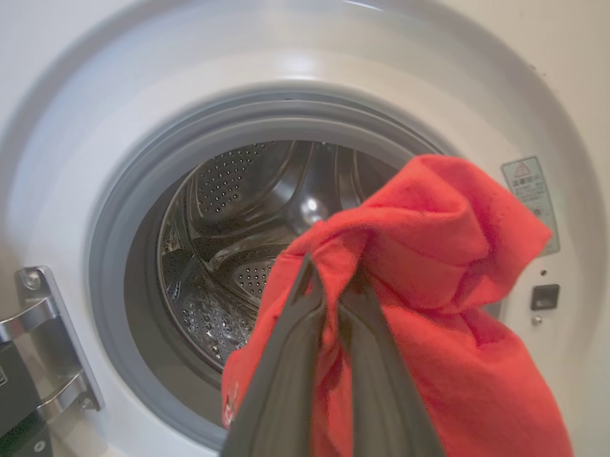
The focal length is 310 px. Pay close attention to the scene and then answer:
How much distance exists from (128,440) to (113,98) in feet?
1.00

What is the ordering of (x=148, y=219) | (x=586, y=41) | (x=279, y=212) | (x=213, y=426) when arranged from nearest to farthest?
(x=586, y=41) → (x=148, y=219) → (x=213, y=426) → (x=279, y=212)

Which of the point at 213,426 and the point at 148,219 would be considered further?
the point at 213,426

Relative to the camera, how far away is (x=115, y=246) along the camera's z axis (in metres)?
0.24

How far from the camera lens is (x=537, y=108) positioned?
0.599 feet

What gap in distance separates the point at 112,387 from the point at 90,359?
32mm

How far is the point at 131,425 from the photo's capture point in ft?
1.00

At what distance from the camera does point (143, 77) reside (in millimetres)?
202

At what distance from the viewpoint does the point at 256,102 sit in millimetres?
204

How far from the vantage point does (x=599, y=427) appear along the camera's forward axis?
0.25 m

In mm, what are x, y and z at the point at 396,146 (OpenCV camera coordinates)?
(60, -55, 203)

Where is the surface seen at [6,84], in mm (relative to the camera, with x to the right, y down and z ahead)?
(-179, -86, 195)

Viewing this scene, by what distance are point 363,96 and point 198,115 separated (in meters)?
0.11

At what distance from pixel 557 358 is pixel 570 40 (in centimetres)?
24.8

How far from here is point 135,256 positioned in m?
0.26

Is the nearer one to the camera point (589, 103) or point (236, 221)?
point (589, 103)

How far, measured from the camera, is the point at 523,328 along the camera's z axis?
9.63 inches
